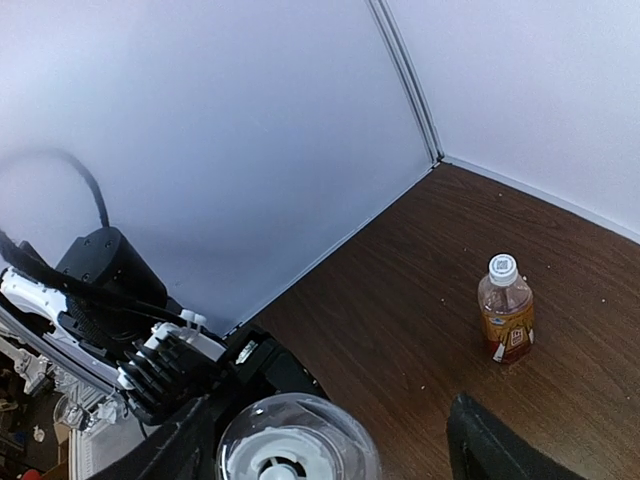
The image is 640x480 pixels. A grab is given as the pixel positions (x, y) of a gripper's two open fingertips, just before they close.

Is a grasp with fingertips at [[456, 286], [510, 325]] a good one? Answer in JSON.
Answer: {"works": false, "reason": "misses"}

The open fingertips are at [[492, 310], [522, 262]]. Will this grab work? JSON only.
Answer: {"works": true}

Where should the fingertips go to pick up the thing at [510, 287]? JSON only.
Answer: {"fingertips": [[475, 268], [534, 293]]}

